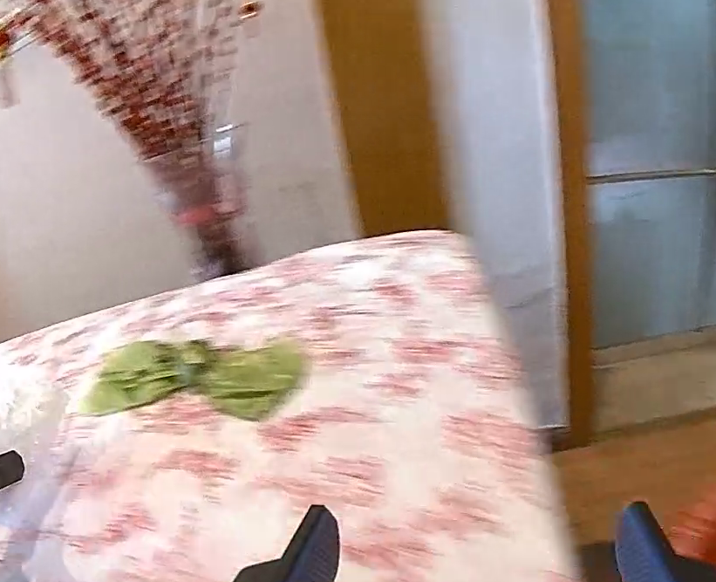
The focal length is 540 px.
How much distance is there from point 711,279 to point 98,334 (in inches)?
59.00

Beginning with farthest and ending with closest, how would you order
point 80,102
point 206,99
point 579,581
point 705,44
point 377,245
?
point 705,44 → point 80,102 → point 206,99 → point 377,245 → point 579,581

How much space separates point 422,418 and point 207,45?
52.0 centimetres

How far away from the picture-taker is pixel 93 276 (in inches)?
40.42

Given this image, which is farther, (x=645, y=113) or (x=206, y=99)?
(x=645, y=113)

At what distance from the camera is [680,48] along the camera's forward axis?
1.038 m

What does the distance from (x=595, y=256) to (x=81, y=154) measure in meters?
1.226

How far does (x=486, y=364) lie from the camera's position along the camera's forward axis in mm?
323

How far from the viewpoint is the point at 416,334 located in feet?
1.220

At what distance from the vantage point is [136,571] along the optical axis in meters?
0.235

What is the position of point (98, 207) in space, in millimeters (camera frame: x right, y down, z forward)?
(-515, -180, 965)

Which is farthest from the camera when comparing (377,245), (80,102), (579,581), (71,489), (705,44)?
(705,44)

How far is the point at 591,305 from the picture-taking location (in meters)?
1.012

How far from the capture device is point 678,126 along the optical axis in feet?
3.690

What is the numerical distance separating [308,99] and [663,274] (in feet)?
3.454

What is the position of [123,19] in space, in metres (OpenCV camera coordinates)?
(-0.267, -0.298, 0.490)

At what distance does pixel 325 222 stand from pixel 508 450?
763mm

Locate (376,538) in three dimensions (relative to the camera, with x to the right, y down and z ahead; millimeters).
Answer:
(5, 110, 224)

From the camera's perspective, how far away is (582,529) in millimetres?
975

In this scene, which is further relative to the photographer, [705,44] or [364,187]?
[705,44]

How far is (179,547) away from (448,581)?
0.466 feet

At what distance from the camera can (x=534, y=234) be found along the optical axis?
96.5cm

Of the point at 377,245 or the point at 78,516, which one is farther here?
the point at 377,245
